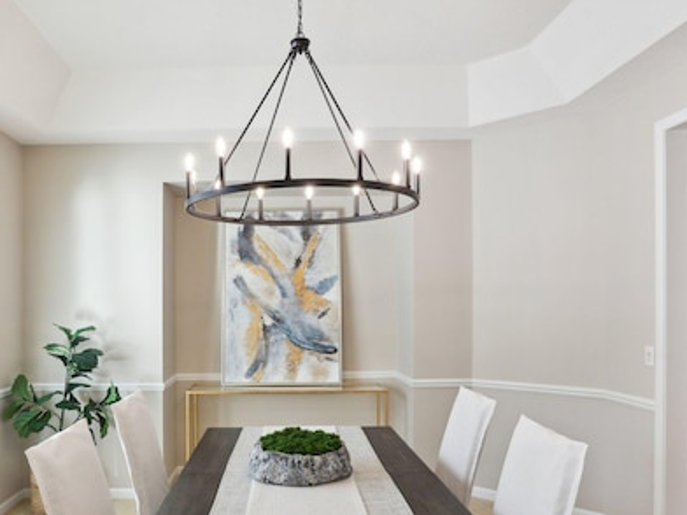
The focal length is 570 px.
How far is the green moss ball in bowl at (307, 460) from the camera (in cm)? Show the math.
Edge pixels: (250, 459), (350, 459)
Physical size: about 35.4 cm
Apparent size = 350 - 250 = 100 px
Depth = focal length * physical size / apparent size = 570 * 35.4 / 100 = 201.8 cm
